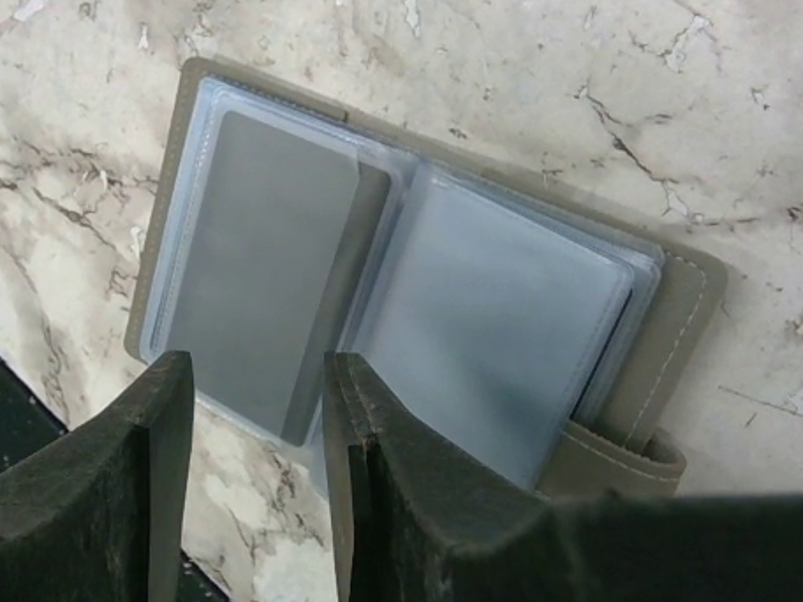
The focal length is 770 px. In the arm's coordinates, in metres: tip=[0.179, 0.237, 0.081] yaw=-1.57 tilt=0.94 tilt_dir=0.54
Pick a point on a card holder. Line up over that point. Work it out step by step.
Card holder: at (317, 282)
Going straight down, the gripper lands at: (388, 324)
Offset right in the image: about -0.024 m
Offset up in the image: about 0.009 m
Image right, in the arm's axes = (cos(yaw), sin(yaw)) = (cos(-1.57), sin(-1.57)) = (0.001, -1.000)
Image up, in the arm's axes = (-sin(yaw), cos(yaw)) = (1.000, 0.001)
Move = offset right * image right + offset up * image up = -0.024 * (0.001, -1.000) + 0.009 * (1.000, 0.001) = (0.009, 0.024) m
Goal = tip + move = (0.179, 0.237) + (0.009, 0.024) = (0.188, 0.261) m
Length of the move = sqrt(0.009^2 + 0.024^2) = 0.026 m
Lined up before the move (within 0.02 m)? 0.026 >= 0.02, so no
